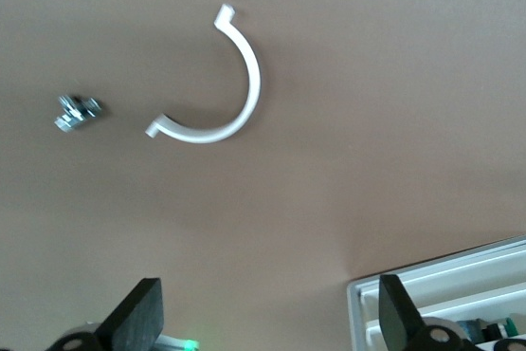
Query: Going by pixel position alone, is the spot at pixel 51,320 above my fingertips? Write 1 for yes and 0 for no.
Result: 0.
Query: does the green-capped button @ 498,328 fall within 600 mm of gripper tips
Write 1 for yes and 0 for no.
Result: 1
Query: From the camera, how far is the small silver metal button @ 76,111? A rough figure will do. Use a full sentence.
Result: The z-distance from the camera to the small silver metal button @ 76,111 is 473 mm.
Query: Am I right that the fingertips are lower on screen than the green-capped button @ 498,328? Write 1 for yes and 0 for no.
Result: 0.
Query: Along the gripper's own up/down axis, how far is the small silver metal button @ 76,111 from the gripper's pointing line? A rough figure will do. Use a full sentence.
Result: In the gripper frame, the vertical correction needed to align with the small silver metal button @ 76,111 is 79 mm up.
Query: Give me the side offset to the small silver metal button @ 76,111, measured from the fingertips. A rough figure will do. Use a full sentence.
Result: For the fingers to line up with the small silver metal button @ 76,111, the hand should shift 275 mm left.
